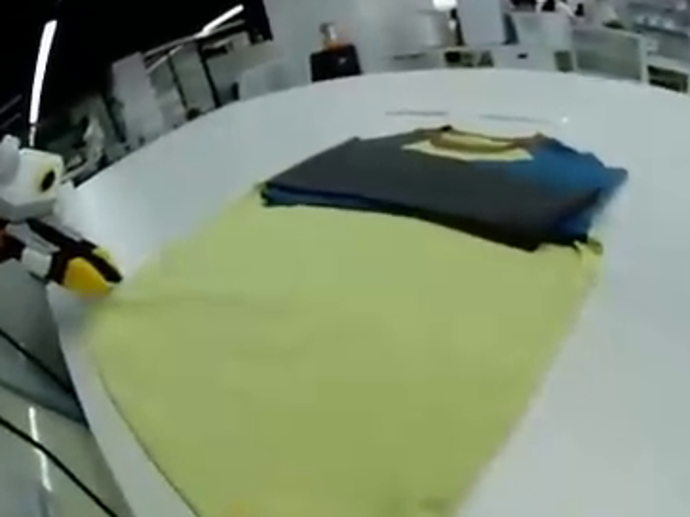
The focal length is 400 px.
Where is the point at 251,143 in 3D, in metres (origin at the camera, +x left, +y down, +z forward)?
(0.173, -0.221, 0.725)

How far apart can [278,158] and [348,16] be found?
106.30 inches

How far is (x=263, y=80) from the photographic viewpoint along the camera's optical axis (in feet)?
7.181

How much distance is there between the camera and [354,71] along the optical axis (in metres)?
2.763

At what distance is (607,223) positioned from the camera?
23.2 cm

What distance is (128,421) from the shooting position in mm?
185

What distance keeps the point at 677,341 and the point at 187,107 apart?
245.36 inches

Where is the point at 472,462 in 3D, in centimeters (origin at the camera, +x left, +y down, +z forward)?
(-4.4, 6.9, 12.0)

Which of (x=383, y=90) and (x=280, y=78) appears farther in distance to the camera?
(x=280, y=78)

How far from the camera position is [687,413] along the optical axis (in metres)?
0.106

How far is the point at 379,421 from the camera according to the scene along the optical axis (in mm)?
147

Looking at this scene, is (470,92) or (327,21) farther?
(327,21)

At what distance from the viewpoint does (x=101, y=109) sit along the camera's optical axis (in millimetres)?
4725

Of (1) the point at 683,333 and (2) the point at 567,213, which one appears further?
(2) the point at 567,213

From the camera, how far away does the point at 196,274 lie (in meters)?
0.310

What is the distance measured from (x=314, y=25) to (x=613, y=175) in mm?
3238

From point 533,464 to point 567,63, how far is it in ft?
8.000

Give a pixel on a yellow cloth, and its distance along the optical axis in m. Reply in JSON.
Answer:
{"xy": [324, 360], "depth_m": 0.186}
